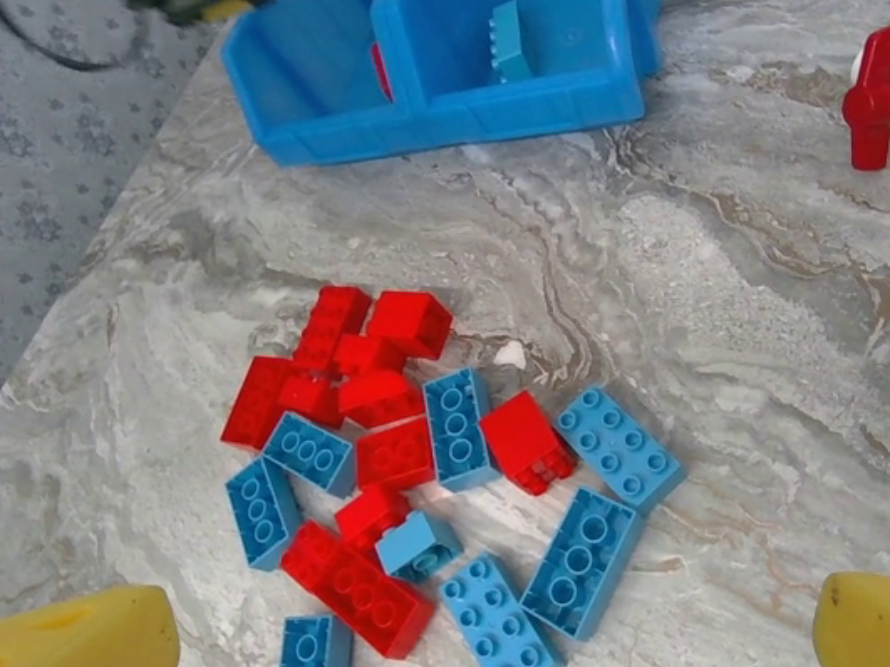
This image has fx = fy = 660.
Would a gripper moving from the glossy light-blue four-stud lego located at (x=315, y=647) to the light blue brick located at (x=637, y=466) need to go rightward in the frame?
yes
After the wrist spins the camera 180 degrees about its viewing axis, where does the light blue brick located at (x=637, y=466) appear, right or left?
left
